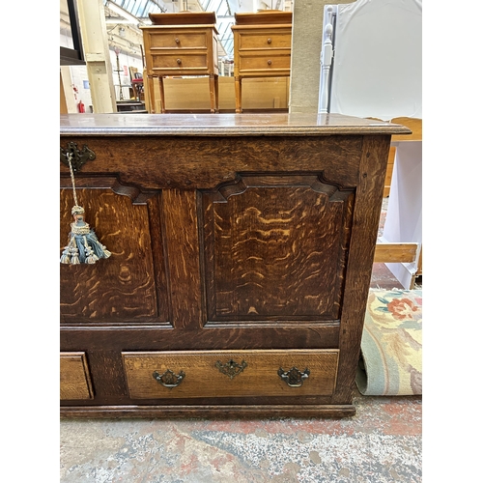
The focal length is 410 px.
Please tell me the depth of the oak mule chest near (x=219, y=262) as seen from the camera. 102.0 centimeters.
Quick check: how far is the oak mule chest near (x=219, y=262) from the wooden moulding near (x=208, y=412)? 45.9 centimeters.
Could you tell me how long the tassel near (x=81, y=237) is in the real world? 25.5 centimeters.
